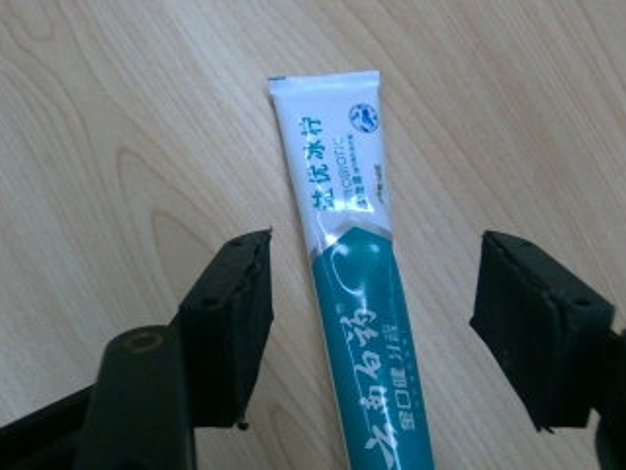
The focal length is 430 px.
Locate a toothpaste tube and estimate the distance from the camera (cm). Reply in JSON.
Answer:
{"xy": [357, 294], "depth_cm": 15.5}

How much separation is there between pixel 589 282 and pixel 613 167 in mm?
57

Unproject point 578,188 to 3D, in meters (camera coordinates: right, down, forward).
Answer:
(0.124, -0.022, 0.190)

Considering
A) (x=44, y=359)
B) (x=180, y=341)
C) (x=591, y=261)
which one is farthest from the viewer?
(x=591, y=261)

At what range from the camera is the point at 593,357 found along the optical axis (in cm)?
6.6

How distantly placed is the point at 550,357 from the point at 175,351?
0.199ft

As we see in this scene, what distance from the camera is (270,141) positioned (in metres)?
0.180

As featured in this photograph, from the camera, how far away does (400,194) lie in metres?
0.183

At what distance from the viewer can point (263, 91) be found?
18.2 centimetres

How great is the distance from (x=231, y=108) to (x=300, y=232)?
0.194 ft

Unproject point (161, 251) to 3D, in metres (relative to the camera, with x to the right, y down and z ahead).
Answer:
(-0.059, 0.007, 0.171)

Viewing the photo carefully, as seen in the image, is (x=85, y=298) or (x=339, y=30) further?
(x=339, y=30)

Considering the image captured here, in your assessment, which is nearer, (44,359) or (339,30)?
(44,359)

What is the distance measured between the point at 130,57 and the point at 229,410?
160mm

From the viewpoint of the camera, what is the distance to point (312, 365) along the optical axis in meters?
0.172

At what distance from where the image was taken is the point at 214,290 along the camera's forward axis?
7.5 centimetres

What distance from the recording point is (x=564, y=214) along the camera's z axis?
0.188 meters

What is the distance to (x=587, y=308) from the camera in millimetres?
64
